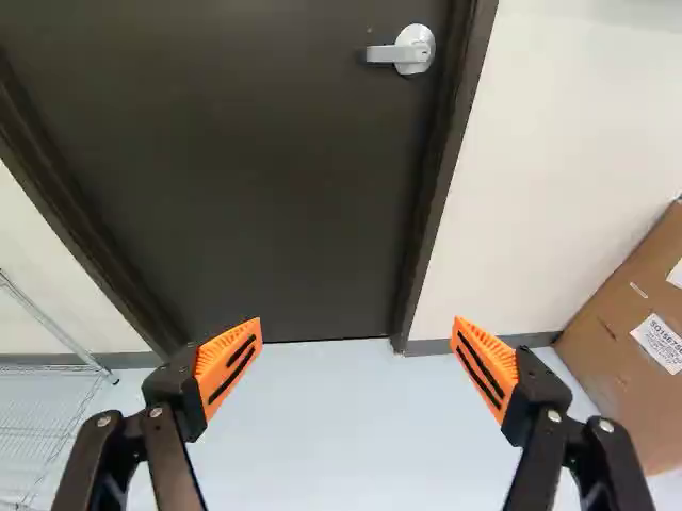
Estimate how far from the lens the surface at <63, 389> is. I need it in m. 0.920
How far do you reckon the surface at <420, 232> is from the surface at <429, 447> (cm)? 67.1
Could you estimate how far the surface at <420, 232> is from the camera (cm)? 72.0
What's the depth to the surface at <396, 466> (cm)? 75.0
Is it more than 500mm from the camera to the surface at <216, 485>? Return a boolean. true
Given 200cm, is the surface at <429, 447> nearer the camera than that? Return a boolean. true
